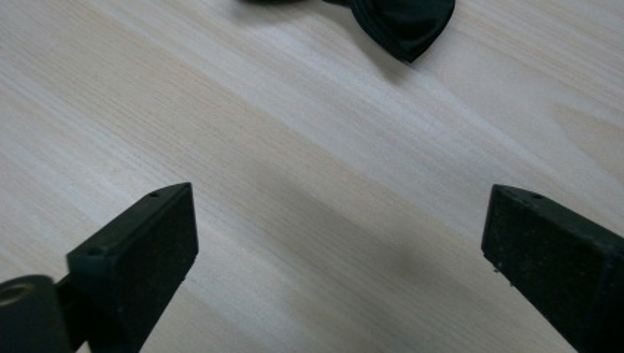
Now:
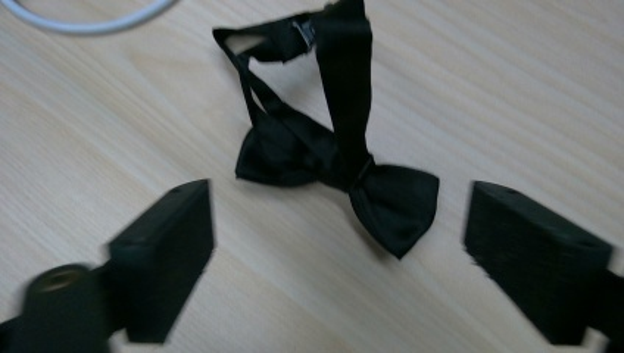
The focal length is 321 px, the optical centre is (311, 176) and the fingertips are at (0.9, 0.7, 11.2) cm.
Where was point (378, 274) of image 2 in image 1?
[388, 92]
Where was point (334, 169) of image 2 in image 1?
out of view
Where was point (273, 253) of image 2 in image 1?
[266, 81]
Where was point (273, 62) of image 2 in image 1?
out of view
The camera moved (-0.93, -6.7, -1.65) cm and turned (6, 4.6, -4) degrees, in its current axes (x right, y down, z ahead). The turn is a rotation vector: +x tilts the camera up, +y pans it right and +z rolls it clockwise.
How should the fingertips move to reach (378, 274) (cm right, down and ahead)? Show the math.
In image 1: (388, 92)
Lens distortion: small
With the camera's turn undone = (388, 92) rotated by (-6, -4.6, 4) degrees = (364, 133)
Shift in y = 133 - 274 = -141 px
Pixels from centre = 133 - 176 = -43 px
Depth = (focal length · move down - pixels from centre · move ahead) / shift = (321 · (-6.7) - (-43) · (-1.65)) / (-141) = (-2150.7 - 70.95) / (-141) = -2221.65 / (-141) = 15.8 cm
Right of the camera = (x - centre x) · depth / focal length = (378 - 311) · 15.8 / 321 = 3.3 cm
Down from the camera = (y - centre y) · depth / focal length = (274 - 176) · 15.8 / 321 = 4.8 cm
From the fingertips = (right, down, depth) - fingertips = (3.3, 4.8, 15.8) - (0.9, 0.7, 11.2) = (2.4, 4.1, 4.6) cm
Would the fingertips close on that exact spot? no
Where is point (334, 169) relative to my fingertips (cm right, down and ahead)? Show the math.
In image 1: out of view, so can't triangulate
Estimated depth ≈ 16.1 cm
Right of the camera = (x - centre x) · depth / focal length = (334 - 311) · 16.1 / 321 = 1.2 cm
Down from the camera = (y - centre y) · depth / focal length = (169 - 176) · 16.1 / 321 = -0.4 cm
From the fingertips = (right, down, depth) - fingertips = (1.2, -0.4, 16.1) - (0.9, 0.7, 11.2) = (0.3, -1.1, 4.9) cm
Would the fingertips close on that exact spot? no
